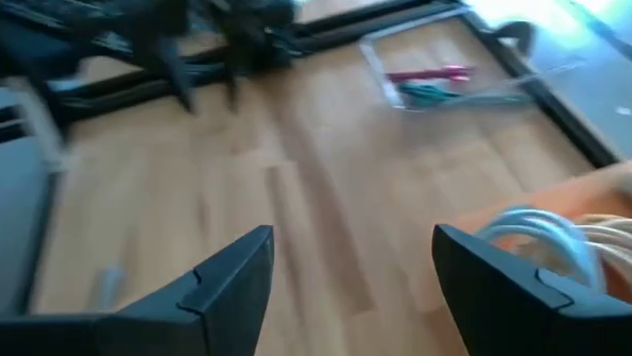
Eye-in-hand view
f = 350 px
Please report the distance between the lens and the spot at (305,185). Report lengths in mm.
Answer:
about 479 millimetres
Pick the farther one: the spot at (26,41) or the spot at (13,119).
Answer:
the spot at (13,119)
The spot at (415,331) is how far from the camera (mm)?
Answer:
about 358 millimetres
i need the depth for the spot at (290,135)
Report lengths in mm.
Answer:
about 534 millimetres
